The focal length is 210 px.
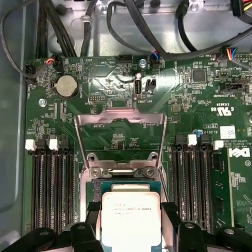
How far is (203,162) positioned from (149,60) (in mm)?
105

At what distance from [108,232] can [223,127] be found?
13.1 centimetres

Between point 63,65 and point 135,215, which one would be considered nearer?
point 135,215

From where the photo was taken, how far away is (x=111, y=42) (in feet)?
0.699

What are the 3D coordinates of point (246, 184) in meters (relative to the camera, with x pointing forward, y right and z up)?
(0.182, 0.105, -0.051)

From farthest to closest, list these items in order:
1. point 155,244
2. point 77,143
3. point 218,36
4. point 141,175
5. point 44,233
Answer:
point 218,36 → point 77,143 → point 141,175 → point 155,244 → point 44,233

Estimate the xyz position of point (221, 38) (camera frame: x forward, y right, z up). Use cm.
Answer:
(21.2, 9.6, 8.8)

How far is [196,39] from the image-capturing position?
0.211 metres

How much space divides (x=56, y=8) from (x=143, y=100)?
0.136 m

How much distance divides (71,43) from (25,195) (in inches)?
6.05

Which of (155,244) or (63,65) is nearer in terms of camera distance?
(155,244)

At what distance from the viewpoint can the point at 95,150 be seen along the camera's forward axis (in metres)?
0.187

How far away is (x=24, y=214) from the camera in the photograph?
178mm

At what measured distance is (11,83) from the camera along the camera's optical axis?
0.173 meters

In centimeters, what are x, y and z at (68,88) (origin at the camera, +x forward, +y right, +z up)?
(18.8, -5.3, 3.5)

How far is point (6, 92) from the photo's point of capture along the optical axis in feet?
0.541

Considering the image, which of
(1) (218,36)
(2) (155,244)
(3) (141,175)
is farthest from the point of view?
(1) (218,36)

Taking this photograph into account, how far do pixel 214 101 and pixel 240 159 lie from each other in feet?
0.184

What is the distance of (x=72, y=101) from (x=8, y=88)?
5.4 centimetres

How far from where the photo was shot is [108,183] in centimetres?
15.1

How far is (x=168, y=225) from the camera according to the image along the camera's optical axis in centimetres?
12.3

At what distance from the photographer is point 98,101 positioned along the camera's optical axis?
19.2 centimetres

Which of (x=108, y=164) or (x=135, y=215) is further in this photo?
(x=108, y=164)
